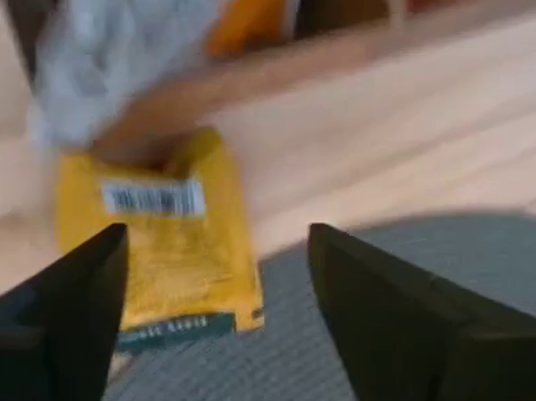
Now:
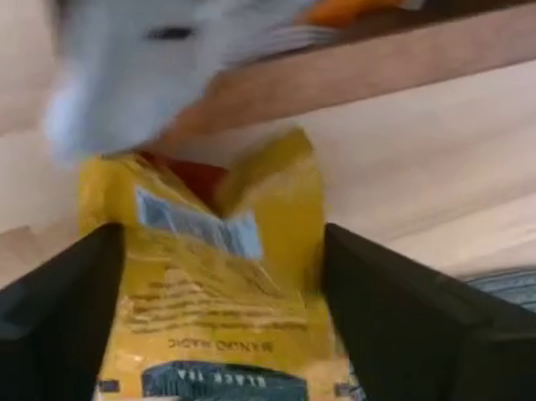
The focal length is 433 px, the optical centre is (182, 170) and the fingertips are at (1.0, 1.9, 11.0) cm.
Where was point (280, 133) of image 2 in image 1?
[198, 131]
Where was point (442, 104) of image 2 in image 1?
[322, 101]
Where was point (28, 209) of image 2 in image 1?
[17, 197]
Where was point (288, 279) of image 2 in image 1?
[221, 233]
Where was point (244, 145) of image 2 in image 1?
[172, 141]
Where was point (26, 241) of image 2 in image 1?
[18, 221]
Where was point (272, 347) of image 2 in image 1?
[210, 294]
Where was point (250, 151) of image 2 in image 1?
[177, 144]
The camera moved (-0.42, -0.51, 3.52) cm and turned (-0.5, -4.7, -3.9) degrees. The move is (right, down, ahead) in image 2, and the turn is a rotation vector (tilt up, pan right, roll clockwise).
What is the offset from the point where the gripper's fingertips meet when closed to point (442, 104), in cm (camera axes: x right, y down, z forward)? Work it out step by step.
In image 1: (322, 101)
Lens distortion: small
Without the rotation = (322, 101) rotated by (0.5, 4.7, 3.9) degrees = (367, 106)
Parallax in x = 367 - 442 = -75 px
Pixels from centre = 367 - 182 = 185 px
Depth = (focal length * move right - pixels from centre * move ahead) / parallax = (433 * (-0.42) - 185 * 3.52) / (-75) = (-181.86 - 651.2) / (-75) = -833.06 / (-75) = 11.1 cm
Right of the camera = (x - centre x) * depth / focal length = (442 - 182) * 11.1 / 433 = 6.7 cm
Down from the camera = (y - centre y) * depth / focal length = (104 - 170) * 11.1 / 433 = -1.7 cm
From the fingertips = (right, down, depth) - fingertips = (6.7, -1.7, 11.1) - (1.0, 1.9, 11.0) = (5.7, -3.6, 0.1) cm
Would the fingertips close on that exact spot? no
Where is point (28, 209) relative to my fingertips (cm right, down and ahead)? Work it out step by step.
In image 1: (17, 197)
Lens distortion: small
Without the rotation = (17, 197) rotated by (0.5, 4.7, 3.9) degrees = (55, 183)
Parallax in x = 55 - 28 = 27 px
Pixels from centre = 55 - 182 = -127 px
Depth = (focal length * move right - pixels from centre * move ahead) / parallax = (433 * (-0.42) - (-127) * 3.52) / 27 = (-181.86 - (-447.04)) / 27 = 265.18 / 27 = 9.8 cm
Right of the camera = (x - centre x) * depth / focal length = (28 - 182) * 9.8 / 433 = -3.5 cm
Down from the camera = (y - centre y) * depth / focal length = (209 - 170) * 9.8 / 433 = 0.9 cm
From the fingertips = (right, down, depth) - fingertips = (-3.5, 0.9, 9.8) - (1.0, 1.9, 11.0) = (-4.5, -1.0, -1.2) cm
Would the fingertips close on that exact spot? maybe
